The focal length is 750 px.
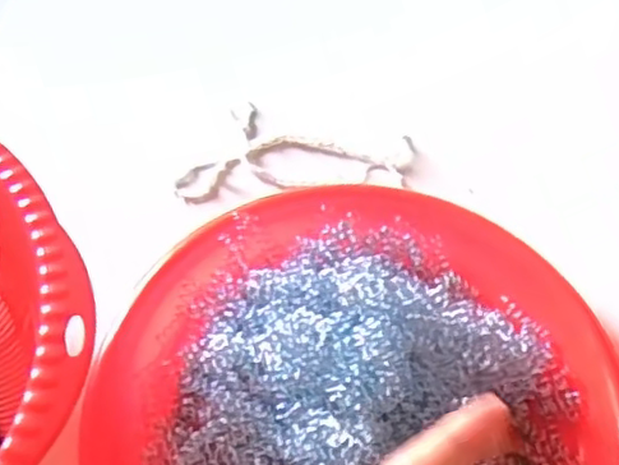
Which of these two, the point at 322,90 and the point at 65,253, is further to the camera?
the point at 322,90

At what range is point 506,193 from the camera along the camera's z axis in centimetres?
41.2

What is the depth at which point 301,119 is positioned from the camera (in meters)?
0.43

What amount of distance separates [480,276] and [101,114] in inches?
9.26

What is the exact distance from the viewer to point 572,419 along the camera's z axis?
0.33m

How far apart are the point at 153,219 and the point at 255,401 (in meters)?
0.12

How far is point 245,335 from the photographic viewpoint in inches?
13.13

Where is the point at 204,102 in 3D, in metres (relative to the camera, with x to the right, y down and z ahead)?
(-0.061, -0.076, 0.443)

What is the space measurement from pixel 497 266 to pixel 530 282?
18 millimetres

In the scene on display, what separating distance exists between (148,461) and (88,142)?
0.19 m

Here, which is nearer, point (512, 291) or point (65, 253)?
point (65, 253)

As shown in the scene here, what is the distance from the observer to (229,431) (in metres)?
0.31

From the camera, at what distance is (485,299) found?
1.204ft

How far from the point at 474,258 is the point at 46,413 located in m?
0.21

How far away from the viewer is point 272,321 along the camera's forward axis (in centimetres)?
33.6

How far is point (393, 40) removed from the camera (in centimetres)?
46.8

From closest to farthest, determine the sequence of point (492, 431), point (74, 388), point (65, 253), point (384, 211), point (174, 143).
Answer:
point (492, 431), point (74, 388), point (65, 253), point (384, 211), point (174, 143)

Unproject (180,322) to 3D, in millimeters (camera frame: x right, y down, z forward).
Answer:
(-60, 42, 350)

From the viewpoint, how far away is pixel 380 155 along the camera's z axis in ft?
1.38

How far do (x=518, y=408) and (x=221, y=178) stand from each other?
0.19 metres

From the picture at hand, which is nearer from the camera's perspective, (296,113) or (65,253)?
(65,253)

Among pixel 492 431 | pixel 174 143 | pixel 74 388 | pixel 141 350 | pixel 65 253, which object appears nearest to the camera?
pixel 492 431

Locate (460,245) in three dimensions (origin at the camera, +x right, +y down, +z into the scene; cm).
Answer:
(7.5, 0.7, 37.3)
